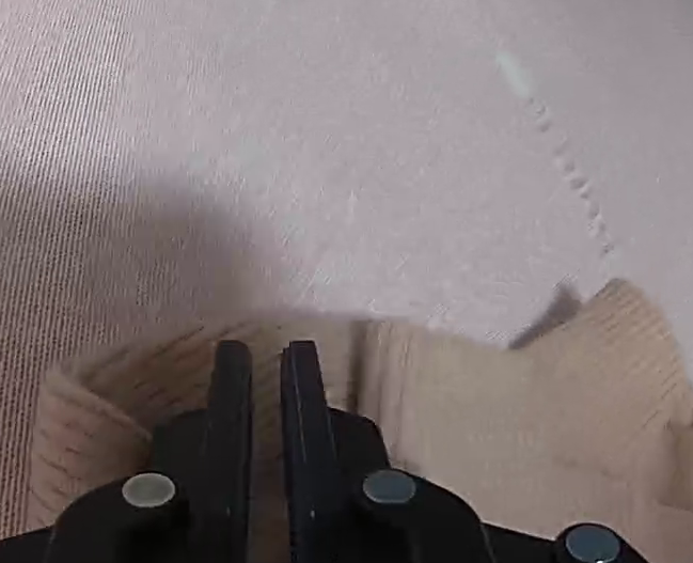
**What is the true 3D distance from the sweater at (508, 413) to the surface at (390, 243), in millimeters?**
66 millimeters

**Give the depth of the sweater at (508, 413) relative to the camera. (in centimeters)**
18.8 centimeters

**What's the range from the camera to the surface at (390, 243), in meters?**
0.210 meters

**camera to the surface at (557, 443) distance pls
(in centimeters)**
19.4 centimeters

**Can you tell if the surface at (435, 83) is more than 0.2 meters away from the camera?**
Yes

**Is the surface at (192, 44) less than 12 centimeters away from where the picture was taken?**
No

